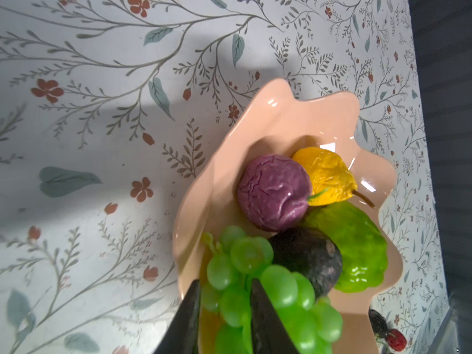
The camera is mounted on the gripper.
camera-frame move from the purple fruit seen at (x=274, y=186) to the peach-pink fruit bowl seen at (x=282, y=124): 1 inch to the right, 2 inches up and 1 inch forward
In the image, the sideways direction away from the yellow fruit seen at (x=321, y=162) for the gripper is left.
